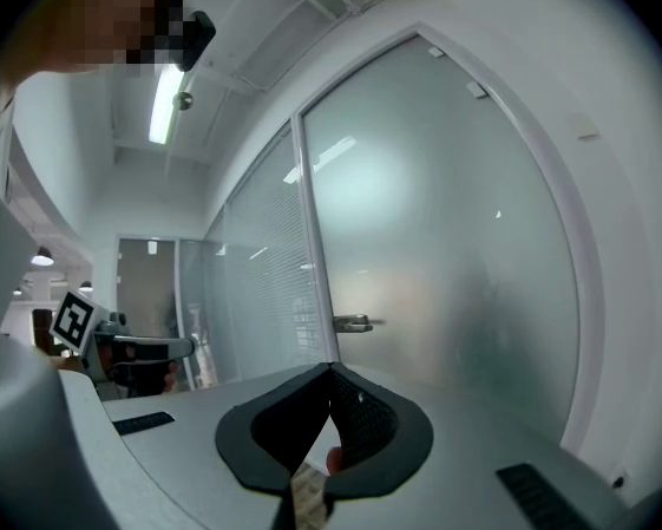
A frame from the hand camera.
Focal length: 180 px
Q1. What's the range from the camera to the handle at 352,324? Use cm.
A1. Approx. 68 centimeters

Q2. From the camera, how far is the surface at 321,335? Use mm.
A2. Approx. 740 millimeters

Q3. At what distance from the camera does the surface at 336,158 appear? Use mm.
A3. Approx. 758 millimeters

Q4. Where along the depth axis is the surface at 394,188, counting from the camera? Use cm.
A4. Approx. 58 centimeters

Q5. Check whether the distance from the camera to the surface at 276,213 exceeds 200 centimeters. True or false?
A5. False

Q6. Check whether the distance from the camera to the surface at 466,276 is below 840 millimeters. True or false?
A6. True

